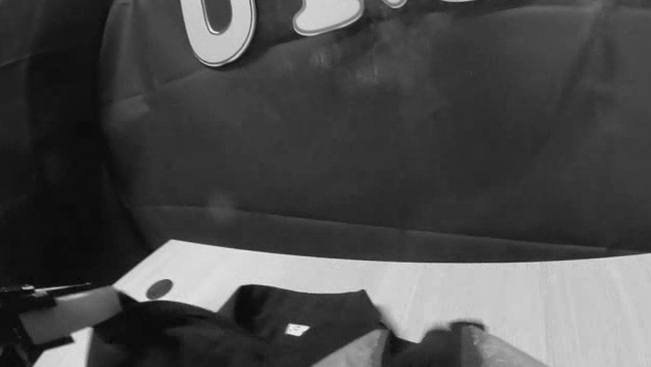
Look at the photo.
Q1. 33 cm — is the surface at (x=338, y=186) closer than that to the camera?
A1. No.

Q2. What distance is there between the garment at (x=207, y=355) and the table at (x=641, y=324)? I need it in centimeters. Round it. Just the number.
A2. 38

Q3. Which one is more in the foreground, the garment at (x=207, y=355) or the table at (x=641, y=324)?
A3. table

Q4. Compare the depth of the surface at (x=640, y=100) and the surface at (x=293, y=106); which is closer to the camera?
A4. surface at (x=640, y=100)

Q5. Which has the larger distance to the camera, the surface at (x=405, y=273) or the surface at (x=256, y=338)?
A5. surface at (x=405, y=273)

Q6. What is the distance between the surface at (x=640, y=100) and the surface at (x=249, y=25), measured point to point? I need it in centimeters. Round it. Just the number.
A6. 60

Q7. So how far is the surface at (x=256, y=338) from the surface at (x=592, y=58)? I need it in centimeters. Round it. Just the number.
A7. 50

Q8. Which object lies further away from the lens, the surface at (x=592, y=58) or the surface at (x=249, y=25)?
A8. surface at (x=249, y=25)

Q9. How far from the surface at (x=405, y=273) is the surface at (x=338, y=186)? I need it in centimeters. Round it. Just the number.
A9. 24

